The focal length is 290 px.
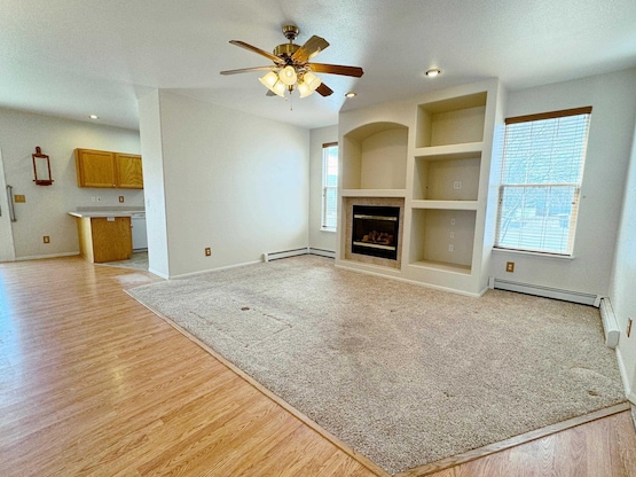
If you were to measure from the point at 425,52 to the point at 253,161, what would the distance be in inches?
129

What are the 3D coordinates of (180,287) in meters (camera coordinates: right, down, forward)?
(-1.85, 0.66, 3.95)

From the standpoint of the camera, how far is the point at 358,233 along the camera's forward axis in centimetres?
502

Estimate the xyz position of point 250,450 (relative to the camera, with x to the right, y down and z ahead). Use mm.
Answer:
(-332, 1049, 1437)

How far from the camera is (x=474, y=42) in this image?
2.55 m

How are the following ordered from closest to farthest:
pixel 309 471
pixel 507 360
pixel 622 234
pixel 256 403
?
pixel 309 471, pixel 256 403, pixel 507 360, pixel 622 234

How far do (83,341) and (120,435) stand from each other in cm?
138

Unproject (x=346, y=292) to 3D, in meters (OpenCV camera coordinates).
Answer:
(0.38, 0.71, 3.75)

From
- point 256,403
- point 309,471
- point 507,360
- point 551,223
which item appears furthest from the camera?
point 551,223

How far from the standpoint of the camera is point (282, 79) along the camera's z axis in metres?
2.46

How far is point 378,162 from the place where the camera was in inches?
196

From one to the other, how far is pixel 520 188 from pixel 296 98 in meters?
3.27

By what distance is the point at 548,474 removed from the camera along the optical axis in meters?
1.28

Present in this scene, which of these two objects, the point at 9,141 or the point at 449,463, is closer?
the point at 449,463

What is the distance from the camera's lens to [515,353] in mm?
2267

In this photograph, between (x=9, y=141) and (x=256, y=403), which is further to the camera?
(x=9, y=141)

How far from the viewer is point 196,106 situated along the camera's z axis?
4.31m

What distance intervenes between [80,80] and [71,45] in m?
1.09

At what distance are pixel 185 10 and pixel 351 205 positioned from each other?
3.38 metres

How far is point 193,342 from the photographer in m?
2.50

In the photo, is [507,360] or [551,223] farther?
[551,223]

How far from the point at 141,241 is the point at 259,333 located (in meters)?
5.09

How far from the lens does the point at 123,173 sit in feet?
20.4
